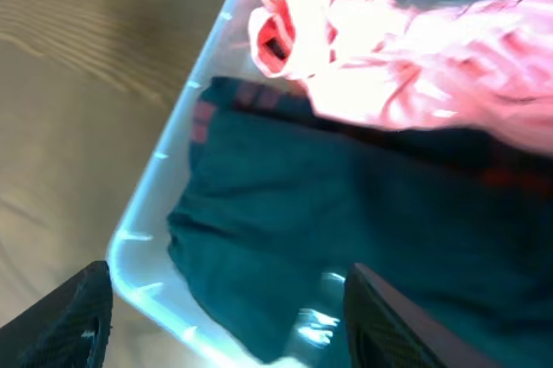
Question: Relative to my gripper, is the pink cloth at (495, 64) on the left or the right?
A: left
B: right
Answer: B

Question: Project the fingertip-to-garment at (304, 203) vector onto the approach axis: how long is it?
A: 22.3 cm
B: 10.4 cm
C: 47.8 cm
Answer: B

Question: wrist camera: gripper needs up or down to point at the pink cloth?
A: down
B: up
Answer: B

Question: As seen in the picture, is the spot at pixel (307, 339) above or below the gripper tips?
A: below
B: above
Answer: A

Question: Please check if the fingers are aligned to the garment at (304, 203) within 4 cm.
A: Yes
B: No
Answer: B

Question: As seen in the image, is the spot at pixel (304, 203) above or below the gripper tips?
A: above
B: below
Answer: A

